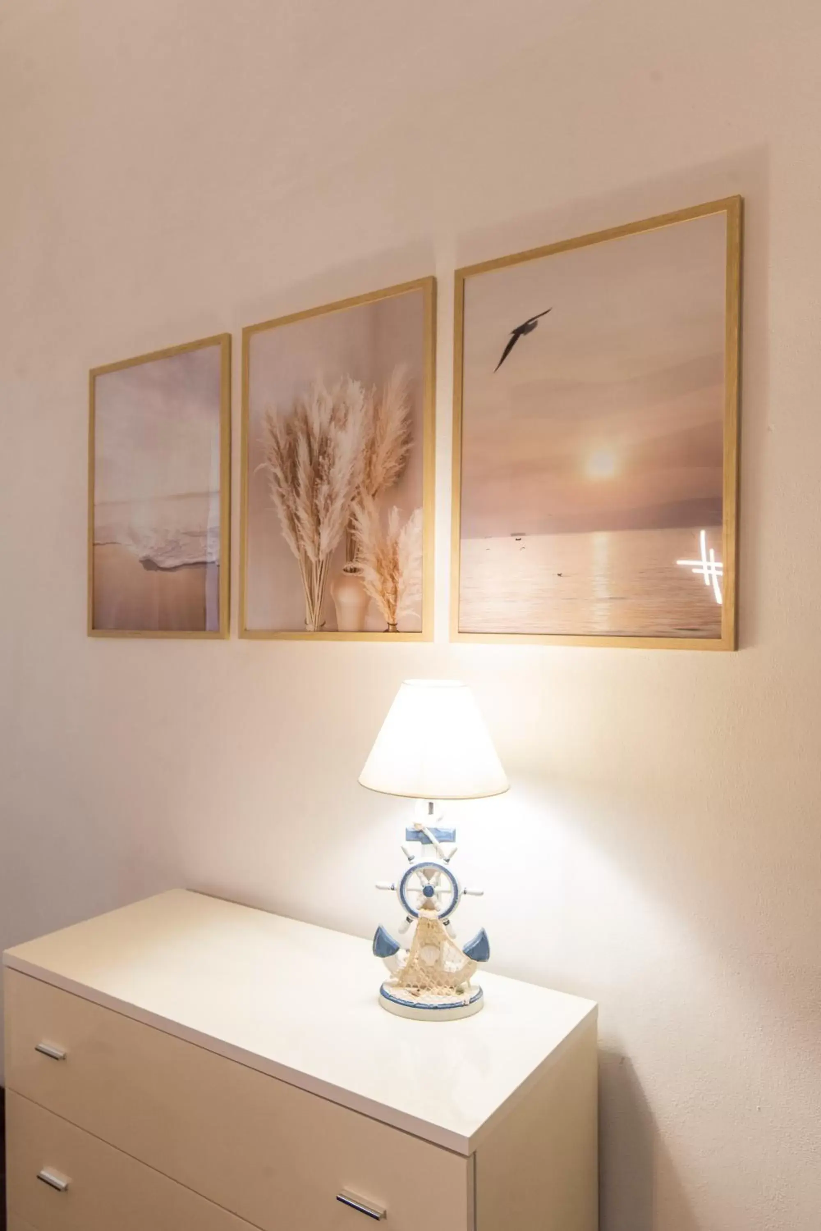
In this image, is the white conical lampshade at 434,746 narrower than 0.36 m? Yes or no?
yes
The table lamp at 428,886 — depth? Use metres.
1.474 m or so.
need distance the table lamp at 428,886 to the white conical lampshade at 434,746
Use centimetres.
My estimate is 20.1 cm.
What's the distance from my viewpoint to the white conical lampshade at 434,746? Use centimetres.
Estimated at 140.7 cm.
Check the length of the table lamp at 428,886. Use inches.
Somewhere around 16.9 in.
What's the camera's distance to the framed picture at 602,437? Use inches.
The camera is 58.9 in from the framed picture at 602,437.
